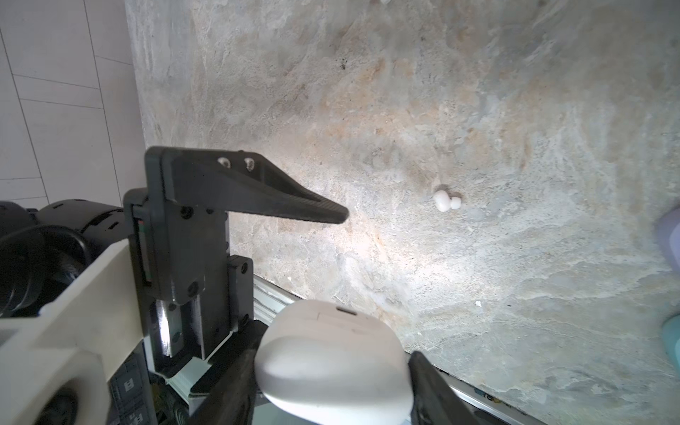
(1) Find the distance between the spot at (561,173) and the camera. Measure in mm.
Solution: Its depth is about 206 millimetres.
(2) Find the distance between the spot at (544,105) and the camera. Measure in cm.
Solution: Roughly 20.2 centimetres.
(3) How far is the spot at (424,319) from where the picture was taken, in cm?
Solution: 30.3 centimetres, roughly.
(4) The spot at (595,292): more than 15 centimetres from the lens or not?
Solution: yes
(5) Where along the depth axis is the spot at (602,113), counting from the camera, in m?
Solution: Looks like 0.186 metres.
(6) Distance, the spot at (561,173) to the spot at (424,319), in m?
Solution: Just about 0.198 metres.
